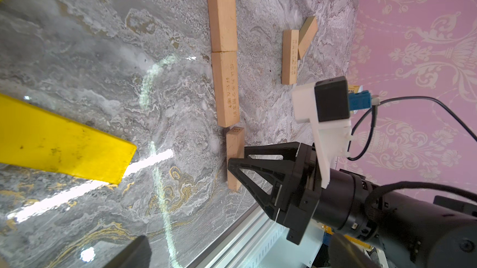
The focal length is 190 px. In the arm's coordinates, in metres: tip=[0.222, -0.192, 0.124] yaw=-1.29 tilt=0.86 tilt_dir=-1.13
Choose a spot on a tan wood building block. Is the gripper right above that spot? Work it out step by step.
Tan wood building block: at (217, 25)
Spot straight below the gripper: (144, 168)
Offset right in the image ≈ 0.082 m
Offset up in the image ≈ 0.114 m
Image right, in the arm's axes = (cos(yaw), sin(yaw)) = (cos(-1.29), sin(-1.29)) = (0.277, -0.961)
Image up, in the arm's axes = (-sin(yaw), cos(yaw)) = (0.961, 0.277)
Move = offset right * image right + offset up * image up = 0.082 * (0.277, -0.961) + 0.114 * (0.961, 0.277) = (0.132, -0.047) m
New position = tip + move = (0.222, -0.192) + (0.132, -0.047) = (0.354, -0.239) m
Length of the move = sqrt(0.132^2 + (-0.047)^2) = 0.140 m
Lined up (within 0.02 m)? 0.140 >= 0.02, so no
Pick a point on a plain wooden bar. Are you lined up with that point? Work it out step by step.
Plain wooden bar: at (223, 59)
Spot straight below the gripper: (144, 168)
Offset right in the image ≈ 0.085 m
Offset up in the image ≈ 0.086 m
Image right, in the arm's axes = (cos(yaw), sin(yaw)) = (cos(-1.29), sin(-1.29)) = (0.277, -0.961)
Image up, in the arm's axes = (-sin(yaw), cos(yaw)) = (0.961, 0.277)
Move = offset right * image right + offset up * image up = 0.085 * (0.277, -0.961) + 0.086 * (0.961, 0.277) = (0.106, -0.058) m
New position = tip + move = (0.222, -0.192) + (0.106, -0.058) = (0.328, -0.250) m
Length of the move = sqrt(0.106^2 + (-0.058)^2) = 0.121 m
Lined up (within 0.02 m)? 0.121 >= 0.02, so no
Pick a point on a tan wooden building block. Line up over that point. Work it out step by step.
Tan wooden building block: at (290, 34)
Spot straight below the gripper: (144, 168)
Offset right in the image ≈ 0.226 m
Offset up in the image ≈ 0.121 m
Image right, in the arm's axes = (cos(yaw), sin(yaw)) = (cos(-1.29), sin(-1.29)) = (0.277, -0.961)
Image up, in the arm's axes = (-sin(yaw), cos(yaw)) = (0.961, 0.277)
Move = offset right * image right + offset up * image up = 0.226 * (0.277, -0.961) + 0.121 * (0.961, 0.277) = (0.179, -0.184) m
New position = tip + move = (0.222, -0.192) + (0.179, -0.184) = (0.401, -0.376) m
Length of the move = sqrt(0.179^2 + (-0.184)^2) = 0.257 m
Lined up to begin with (within 0.02 m)? 0.257 >= 0.02, so no
